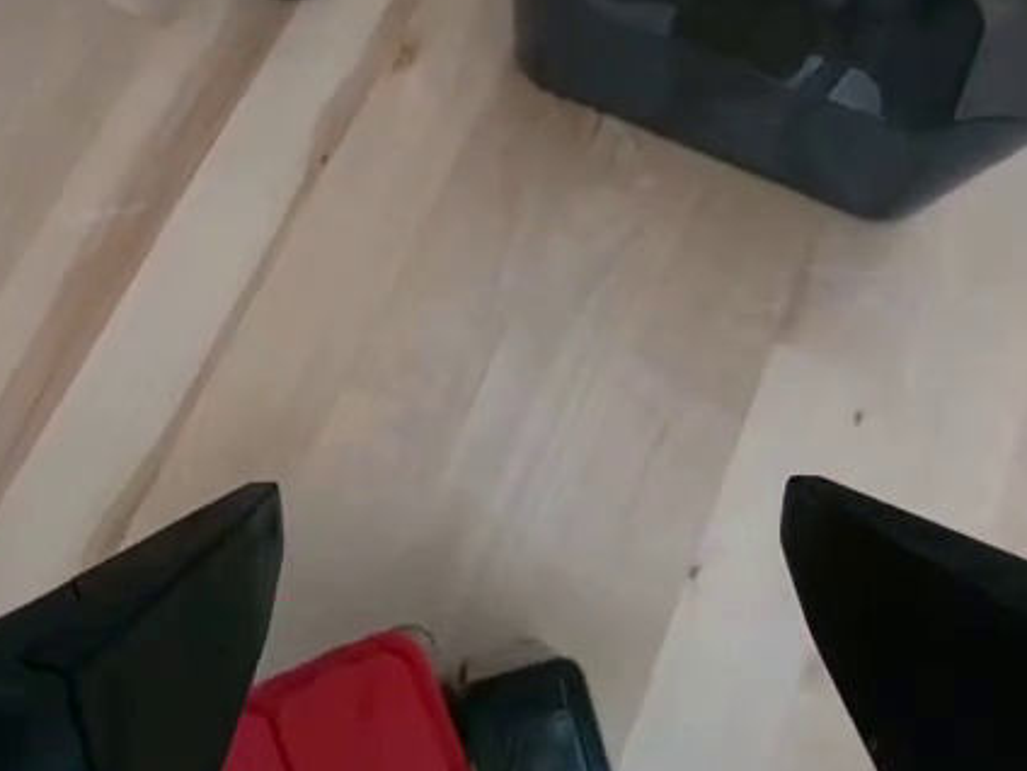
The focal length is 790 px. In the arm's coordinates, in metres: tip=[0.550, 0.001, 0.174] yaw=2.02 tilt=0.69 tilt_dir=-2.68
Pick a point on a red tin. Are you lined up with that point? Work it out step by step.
Red tin: pixel (350, 723)
Where the gripper would land if lowered vertically: (492, 599)
Offset right in the picture ≈ -0.036 m
Offset up in the picture ≈ -0.034 m
Picture right, in the arm's axes = (cos(yaw), sin(yaw)) = (cos(2.02), sin(2.02)) = (-0.434, 0.901)
Picture up, in the arm's axes = (-sin(yaw), cos(yaw)) = (-0.901, -0.434)
Move = offset right * picture right + offset up * picture up = -0.036 * (-0.434, 0.901) + (-0.034) * (-0.901, -0.434) = (0.046, -0.018) m
New position = tip + move = (0.550, 0.001) + (0.046, -0.018) = (0.596, -0.017) m
Distance to move = sqrt(0.046^2 + (-0.018)^2) = 0.049 m
Lined up (within 0.02 m)? 0.049 >= 0.02, so no
